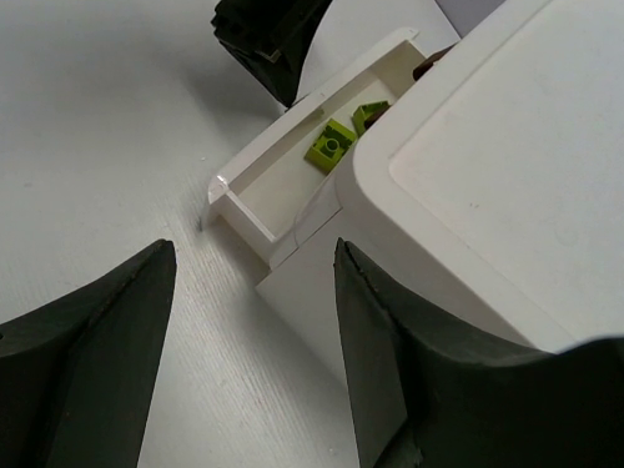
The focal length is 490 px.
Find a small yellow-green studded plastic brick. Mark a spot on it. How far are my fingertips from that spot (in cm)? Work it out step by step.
Where the fingertips would meet: at (254, 252), depth ≈ 14.9 cm
Small yellow-green studded plastic brick: at (337, 137), depth ≈ 46.9 cm
Forward = object depth - fingertip depth = 46.9 - 14.9 = 32.0 cm
Right of the fingertips ≈ 6.6 cm
Down from the fingertips ≈ -7.4 cm
Distance = √(forward² + right² + down²) = √(32.0² + 6.6² + (-7.4)²) = 33.5 cm
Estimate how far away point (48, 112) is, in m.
0.441
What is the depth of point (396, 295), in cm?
10.1
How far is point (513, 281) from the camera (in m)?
0.205
